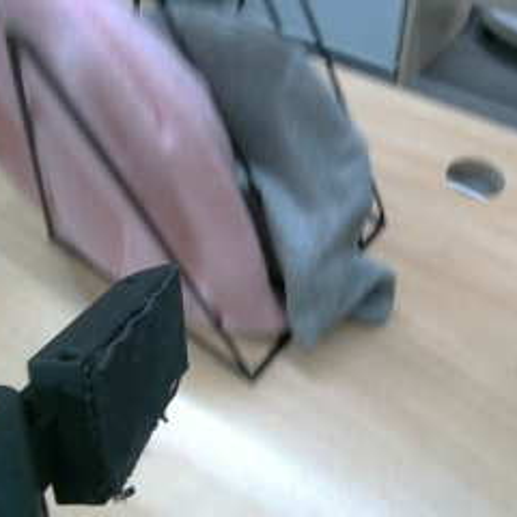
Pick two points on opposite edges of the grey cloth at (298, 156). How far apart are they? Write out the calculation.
True span ≈ 6.0 cm
Edges: (253, 175), (357, 133)
Span in pixels = √((357 - 253)² + (175 - 133)²) = 112 px
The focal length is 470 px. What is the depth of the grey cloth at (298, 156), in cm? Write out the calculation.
Distance = focal length × true span / span in pixels = 470 × 6.0 / 112 = 25.2 cm
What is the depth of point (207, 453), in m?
0.25
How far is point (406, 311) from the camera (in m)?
0.31
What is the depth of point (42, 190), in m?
0.28
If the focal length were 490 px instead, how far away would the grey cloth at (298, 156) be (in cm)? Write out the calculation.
Distance = focal length × true span / span in pixels = 490 × 6.0 / 112 = 26.2 cm
